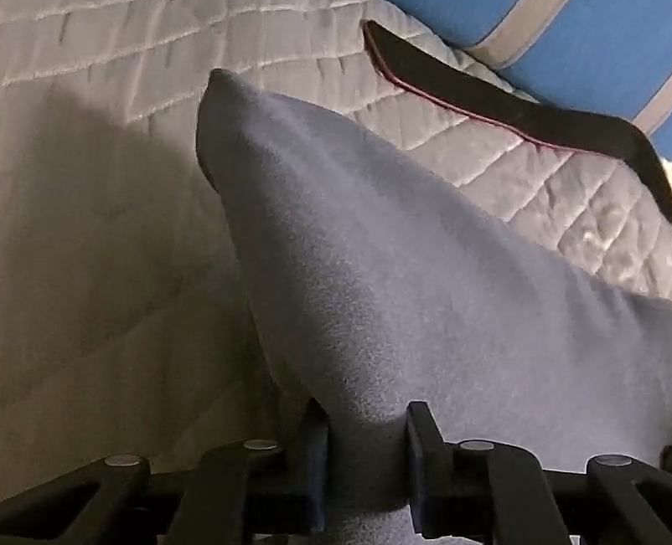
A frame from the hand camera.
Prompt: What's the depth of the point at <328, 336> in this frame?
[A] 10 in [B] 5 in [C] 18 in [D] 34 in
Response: B

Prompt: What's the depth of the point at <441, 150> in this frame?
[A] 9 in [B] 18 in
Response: B

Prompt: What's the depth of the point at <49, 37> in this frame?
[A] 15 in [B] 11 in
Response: B

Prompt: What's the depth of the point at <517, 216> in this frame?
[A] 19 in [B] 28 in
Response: A

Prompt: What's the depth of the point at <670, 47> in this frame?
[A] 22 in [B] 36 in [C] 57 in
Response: A

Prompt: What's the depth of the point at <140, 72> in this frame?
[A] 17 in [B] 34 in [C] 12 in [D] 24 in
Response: C

